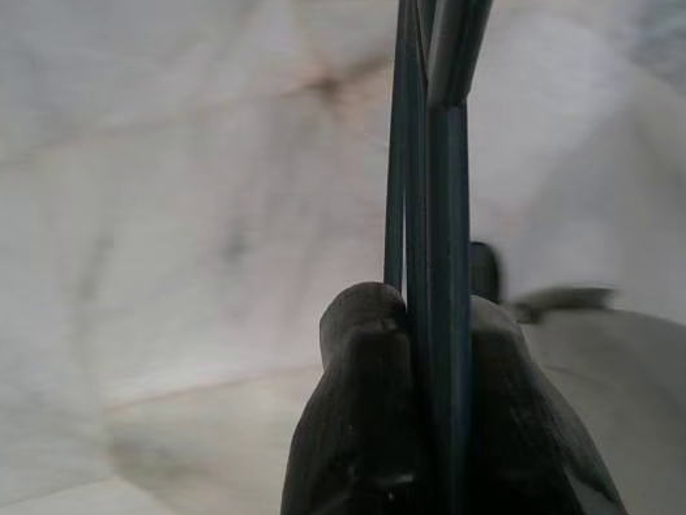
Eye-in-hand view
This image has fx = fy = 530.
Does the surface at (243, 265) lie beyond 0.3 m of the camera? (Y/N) Y
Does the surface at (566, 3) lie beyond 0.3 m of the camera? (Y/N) Y
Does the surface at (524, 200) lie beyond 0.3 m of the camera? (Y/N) Y
